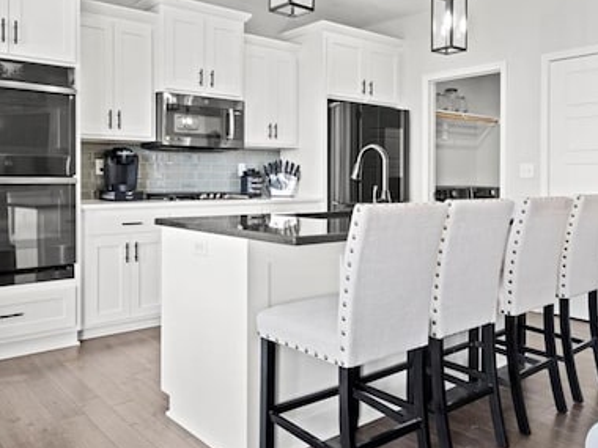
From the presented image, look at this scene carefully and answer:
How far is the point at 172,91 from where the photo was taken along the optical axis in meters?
4.32

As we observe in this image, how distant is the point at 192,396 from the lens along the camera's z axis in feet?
8.05

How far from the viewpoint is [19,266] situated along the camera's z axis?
3.50 m

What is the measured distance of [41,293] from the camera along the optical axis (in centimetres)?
358

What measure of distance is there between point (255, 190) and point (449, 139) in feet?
8.97

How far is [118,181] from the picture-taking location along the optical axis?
167 inches

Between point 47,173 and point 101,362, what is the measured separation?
1.22 m

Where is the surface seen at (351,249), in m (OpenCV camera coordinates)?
(0.16, 0.08, 1.76)

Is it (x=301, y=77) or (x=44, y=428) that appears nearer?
(x=44, y=428)

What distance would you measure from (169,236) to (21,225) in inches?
56.5

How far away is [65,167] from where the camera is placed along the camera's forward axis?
361 centimetres

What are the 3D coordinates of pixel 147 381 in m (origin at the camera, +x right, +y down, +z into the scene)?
(-0.81, 0.84, 3.07)

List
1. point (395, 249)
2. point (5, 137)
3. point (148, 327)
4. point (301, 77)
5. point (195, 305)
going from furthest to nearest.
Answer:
point (301, 77), point (148, 327), point (5, 137), point (195, 305), point (395, 249)

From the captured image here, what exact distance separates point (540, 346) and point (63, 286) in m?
3.08

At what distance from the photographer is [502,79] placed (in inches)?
189

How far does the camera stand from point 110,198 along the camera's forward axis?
4208 mm

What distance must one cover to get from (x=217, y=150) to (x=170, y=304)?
259cm

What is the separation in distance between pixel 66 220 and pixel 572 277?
3.00 m

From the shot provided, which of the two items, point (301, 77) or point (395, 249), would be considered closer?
point (395, 249)

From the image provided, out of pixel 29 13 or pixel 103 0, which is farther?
pixel 103 0

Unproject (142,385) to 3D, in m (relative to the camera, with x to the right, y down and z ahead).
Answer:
(-0.82, 0.84, 3.00)

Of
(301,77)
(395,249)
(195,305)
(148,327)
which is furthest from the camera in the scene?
(301,77)

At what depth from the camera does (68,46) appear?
3559mm
